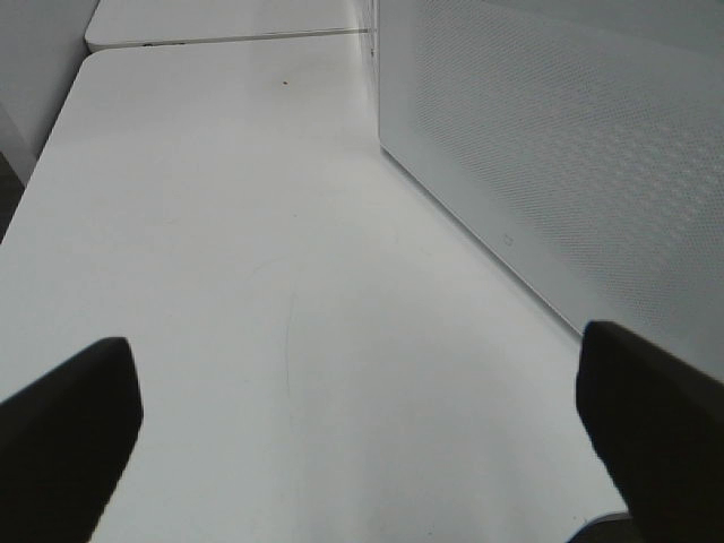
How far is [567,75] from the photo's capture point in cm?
31.3

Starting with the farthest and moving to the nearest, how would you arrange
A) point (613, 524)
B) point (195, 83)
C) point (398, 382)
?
point (195, 83) → point (398, 382) → point (613, 524)

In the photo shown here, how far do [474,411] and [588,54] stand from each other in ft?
0.754

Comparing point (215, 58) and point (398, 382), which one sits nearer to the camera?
point (398, 382)

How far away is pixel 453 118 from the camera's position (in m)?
0.424

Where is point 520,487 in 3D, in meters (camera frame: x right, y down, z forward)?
(0.098, 0.146, 0.343)

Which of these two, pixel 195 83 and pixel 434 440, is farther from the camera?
pixel 195 83

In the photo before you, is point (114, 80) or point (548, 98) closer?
point (548, 98)

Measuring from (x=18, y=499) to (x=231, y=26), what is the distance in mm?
742

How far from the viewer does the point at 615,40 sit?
0.278 meters

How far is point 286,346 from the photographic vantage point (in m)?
0.414

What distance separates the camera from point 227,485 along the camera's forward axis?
35.0cm

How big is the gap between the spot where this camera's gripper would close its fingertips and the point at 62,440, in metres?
0.056

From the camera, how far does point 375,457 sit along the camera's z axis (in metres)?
0.358

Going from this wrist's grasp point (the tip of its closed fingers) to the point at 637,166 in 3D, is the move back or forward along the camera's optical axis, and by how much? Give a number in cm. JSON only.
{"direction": "forward", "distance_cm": 17.7}

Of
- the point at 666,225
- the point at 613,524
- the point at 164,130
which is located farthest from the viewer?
the point at 164,130

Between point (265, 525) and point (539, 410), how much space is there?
0.189 meters

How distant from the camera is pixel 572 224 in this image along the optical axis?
36.0 centimetres

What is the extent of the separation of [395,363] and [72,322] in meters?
0.251

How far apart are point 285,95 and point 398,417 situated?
0.398 m

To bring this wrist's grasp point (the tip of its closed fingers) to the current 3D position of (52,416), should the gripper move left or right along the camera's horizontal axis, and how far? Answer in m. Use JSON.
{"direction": "left", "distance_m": 0.049}

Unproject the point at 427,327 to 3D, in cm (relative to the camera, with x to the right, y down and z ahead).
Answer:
(5.1, 6.1, 42.1)

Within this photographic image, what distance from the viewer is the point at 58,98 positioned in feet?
2.142

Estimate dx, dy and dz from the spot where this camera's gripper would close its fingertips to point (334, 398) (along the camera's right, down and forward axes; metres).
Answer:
(-0.018, 0.073, 0.264)

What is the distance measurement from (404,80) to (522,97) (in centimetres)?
13.5

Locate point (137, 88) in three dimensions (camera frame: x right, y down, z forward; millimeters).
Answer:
(-256, -182, 649)

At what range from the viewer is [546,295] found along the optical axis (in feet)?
1.364
